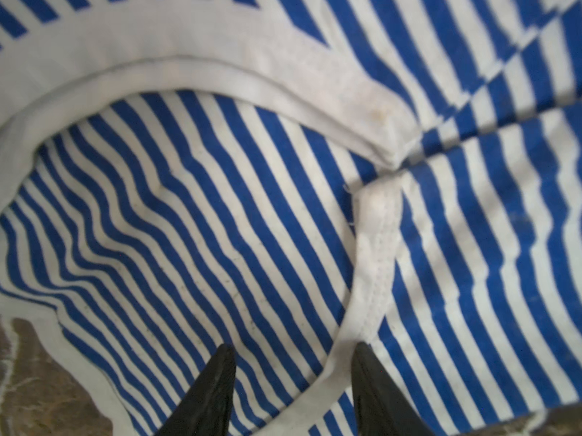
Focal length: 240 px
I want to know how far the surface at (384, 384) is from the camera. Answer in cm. About 7.2 centimetres from the camera.
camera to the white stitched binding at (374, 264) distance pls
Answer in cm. I'd estimate 8.0 centimetres.
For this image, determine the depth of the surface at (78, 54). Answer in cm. Estimated at 7.5 centimetres.
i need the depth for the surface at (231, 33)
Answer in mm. Looks like 66 millimetres.
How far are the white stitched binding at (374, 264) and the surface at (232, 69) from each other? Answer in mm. About 71 millimetres, straight-line.
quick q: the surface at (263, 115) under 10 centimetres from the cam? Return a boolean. True
